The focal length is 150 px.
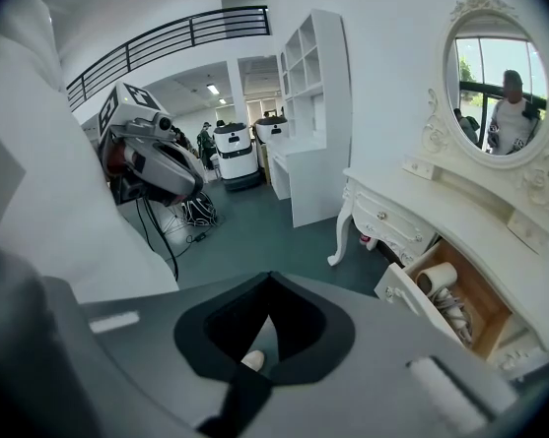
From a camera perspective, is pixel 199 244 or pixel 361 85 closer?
pixel 361 85

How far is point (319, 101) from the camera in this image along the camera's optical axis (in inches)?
51.78

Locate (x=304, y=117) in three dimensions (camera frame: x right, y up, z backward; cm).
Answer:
(36.6, 121.9, -154.0)

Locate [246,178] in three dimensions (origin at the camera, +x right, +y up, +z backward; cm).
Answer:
(-45.2, 65.8, -234.1)

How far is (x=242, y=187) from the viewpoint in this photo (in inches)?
93.76

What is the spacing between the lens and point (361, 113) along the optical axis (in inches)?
35.75

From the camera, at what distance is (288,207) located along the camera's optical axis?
1.86 m

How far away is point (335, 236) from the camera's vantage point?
1386 millimetres

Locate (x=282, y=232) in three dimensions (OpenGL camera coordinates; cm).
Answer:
(8.1, -14.2, -152.7)

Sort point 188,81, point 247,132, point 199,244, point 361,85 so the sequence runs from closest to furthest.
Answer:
point 361,85
point 199,244
point 247,132
point 188,81

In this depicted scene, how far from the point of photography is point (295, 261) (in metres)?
1.24

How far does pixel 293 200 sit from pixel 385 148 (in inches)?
33.91

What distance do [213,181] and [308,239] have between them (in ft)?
8.05

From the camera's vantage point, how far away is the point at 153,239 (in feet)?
5.33

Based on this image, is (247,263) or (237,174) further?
(237,174)

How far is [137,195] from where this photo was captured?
166 millimetres

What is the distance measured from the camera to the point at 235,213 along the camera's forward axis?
1.90 meters

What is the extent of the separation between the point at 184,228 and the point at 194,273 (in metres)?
0.77

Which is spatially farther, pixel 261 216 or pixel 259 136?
pixel 259 136

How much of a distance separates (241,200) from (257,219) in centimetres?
56.1

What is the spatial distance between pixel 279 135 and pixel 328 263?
204.3 centimetres

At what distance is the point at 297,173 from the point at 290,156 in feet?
0.56

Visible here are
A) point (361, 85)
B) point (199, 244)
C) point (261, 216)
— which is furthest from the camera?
point (261, 216)
